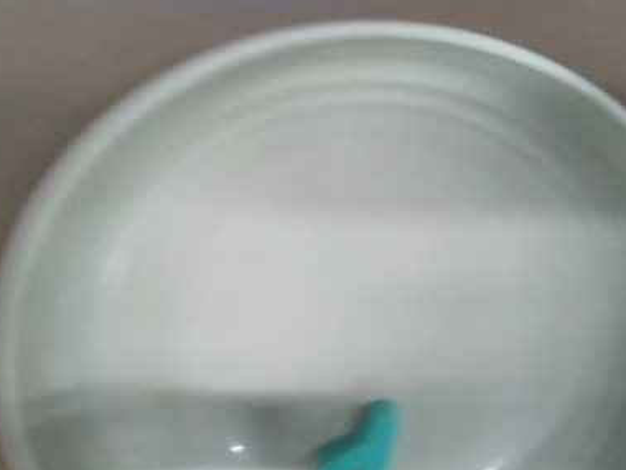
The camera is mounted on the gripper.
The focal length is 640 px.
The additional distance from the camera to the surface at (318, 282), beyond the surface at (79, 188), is 25 millimeters.
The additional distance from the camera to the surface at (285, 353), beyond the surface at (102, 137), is 40 millimeters.
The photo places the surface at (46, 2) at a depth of 168 millimeters.
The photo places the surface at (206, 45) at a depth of 170 millimeters.
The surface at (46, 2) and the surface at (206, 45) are 42 millimeters apart.
